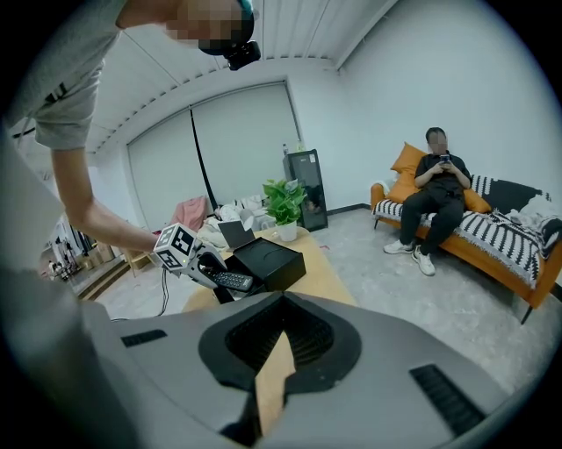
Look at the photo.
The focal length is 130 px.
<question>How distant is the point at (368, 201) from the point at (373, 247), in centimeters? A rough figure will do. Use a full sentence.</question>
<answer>The segment joining the point at (373, 247) and the point at (368, 201) has a length of 141 centimeters.</answer>
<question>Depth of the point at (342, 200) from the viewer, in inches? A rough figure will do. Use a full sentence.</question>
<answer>From the lens, the point at (342, 200) is about 87 inches away.</answer>
